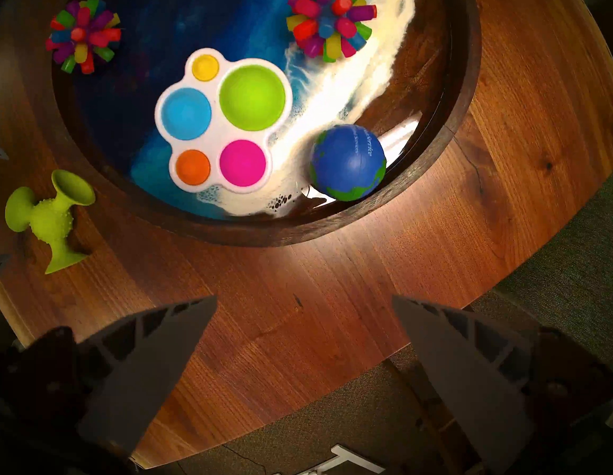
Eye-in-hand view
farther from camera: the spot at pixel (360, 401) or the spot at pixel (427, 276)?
The spot at pixel (360, 401)

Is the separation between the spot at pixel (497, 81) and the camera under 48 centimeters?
Yes

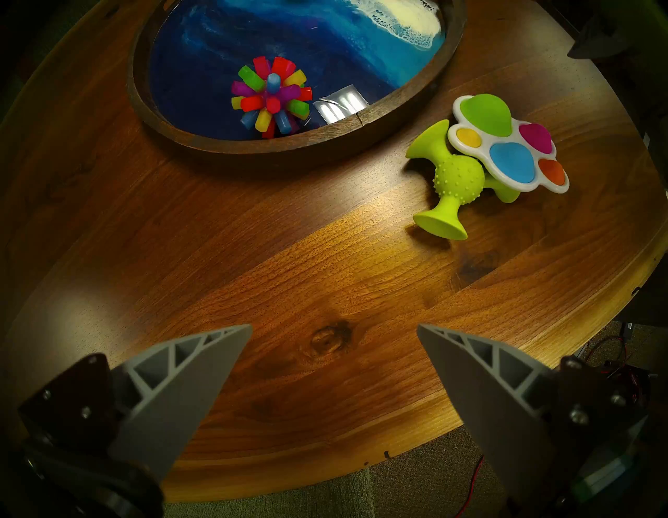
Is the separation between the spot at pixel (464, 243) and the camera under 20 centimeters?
No

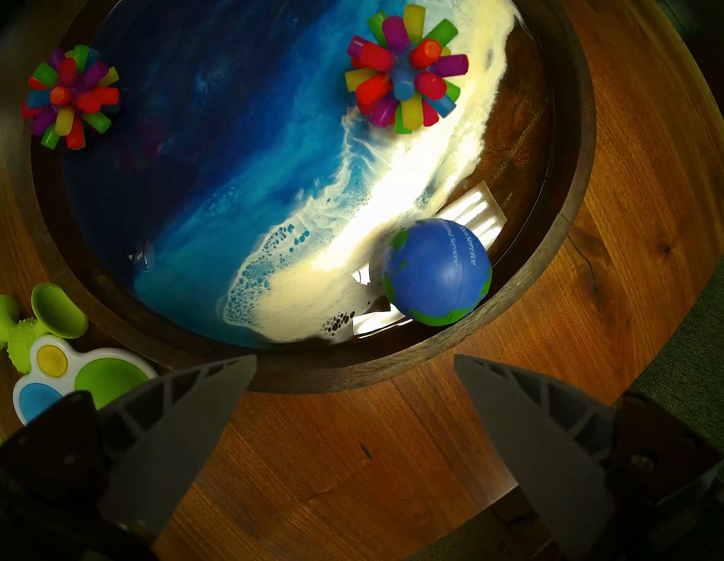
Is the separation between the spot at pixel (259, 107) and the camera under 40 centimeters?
Yes

